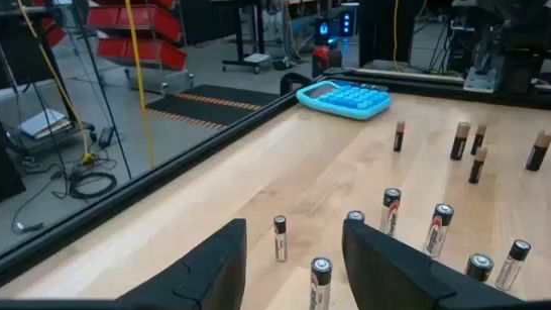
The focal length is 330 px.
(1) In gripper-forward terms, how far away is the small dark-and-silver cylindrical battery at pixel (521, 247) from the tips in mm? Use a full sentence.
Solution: The along-axis distance from the fingertips to the small dark-and-silver cylindrical battery at pixel (521, 247) works out to 106 millimetres.
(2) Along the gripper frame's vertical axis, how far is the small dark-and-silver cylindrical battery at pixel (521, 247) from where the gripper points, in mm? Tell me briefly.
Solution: It's 72 millimetres down in the gripper's frame.
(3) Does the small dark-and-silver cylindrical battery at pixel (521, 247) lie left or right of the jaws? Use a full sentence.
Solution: To line up with the small dark-and-silver cylindrical battery at pixel (521, 247), the gripper must shift right.
